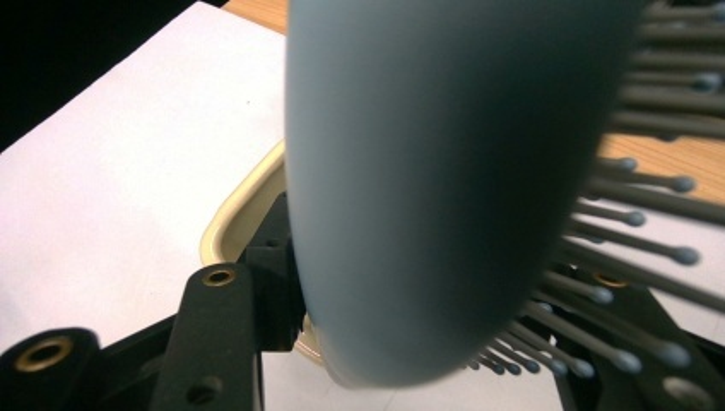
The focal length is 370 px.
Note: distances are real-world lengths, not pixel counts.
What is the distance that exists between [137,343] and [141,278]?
0.223 meters

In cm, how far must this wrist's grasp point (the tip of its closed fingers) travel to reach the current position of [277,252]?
4.4

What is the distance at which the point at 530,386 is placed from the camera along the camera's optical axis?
194mm

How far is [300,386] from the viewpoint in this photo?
8.22 inches

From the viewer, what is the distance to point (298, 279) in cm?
8.0

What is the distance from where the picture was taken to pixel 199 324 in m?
0.061

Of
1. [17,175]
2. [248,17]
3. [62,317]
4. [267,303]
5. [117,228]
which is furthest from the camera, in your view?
[248,17]

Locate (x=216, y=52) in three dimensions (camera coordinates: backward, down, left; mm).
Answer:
(-369, -152, 145)

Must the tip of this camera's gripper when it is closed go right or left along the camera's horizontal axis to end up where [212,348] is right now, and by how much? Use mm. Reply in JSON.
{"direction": "left", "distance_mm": 31}

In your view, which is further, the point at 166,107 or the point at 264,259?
the point at 166,107

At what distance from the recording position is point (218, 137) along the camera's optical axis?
0.310 metres

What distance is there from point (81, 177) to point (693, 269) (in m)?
0.441

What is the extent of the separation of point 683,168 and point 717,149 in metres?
0.031

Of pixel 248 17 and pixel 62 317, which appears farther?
pixel 248 17

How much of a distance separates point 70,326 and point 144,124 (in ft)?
0.575

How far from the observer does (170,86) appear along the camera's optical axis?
1.153 ft

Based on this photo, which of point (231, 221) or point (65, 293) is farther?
point (65, 293)

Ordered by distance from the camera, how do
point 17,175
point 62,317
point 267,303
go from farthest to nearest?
point 17,175
point 62,317
point 267,303

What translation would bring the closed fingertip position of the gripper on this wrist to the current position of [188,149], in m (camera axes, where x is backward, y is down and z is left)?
(-0.196, -0.053, 0.153)

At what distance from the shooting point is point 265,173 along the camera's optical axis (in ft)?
0.505

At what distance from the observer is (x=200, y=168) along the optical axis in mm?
297

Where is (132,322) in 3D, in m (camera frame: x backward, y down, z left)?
(-0.240, 0.076, 0.149)

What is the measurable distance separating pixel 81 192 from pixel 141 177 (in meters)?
0.051

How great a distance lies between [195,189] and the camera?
0.942 feet

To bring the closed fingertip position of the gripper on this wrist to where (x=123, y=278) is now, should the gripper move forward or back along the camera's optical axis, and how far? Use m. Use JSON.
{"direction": "forward", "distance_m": 0.145}

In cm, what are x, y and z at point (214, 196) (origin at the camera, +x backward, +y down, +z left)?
(-28.2, -0.7, 11.2)

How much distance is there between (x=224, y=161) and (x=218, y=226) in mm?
170
